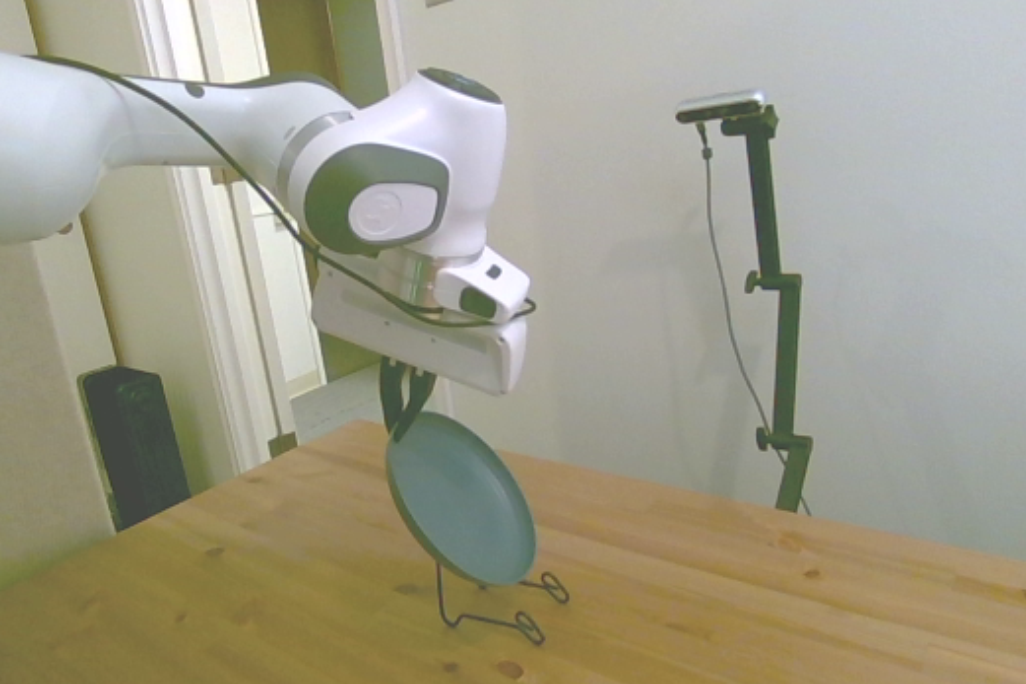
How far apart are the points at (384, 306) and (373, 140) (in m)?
0.188
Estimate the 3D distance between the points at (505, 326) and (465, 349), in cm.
4.9
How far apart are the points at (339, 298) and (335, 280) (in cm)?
1.7
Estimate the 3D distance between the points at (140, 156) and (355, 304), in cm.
21.8
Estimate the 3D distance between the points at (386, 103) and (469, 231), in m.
0.119
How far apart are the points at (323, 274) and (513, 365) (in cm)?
18.6
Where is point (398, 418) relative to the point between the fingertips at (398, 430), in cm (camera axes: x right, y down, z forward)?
0.1, -1.3, -0.9
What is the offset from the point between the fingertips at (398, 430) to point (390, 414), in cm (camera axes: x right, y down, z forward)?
-0.6, -1.8, -2.0
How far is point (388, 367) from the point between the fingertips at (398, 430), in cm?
7.8
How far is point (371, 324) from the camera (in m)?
0.697
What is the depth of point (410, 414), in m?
0.738
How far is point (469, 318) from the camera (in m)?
0.647
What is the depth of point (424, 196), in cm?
55.5
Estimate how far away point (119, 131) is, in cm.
51.3
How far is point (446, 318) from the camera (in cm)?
66.7
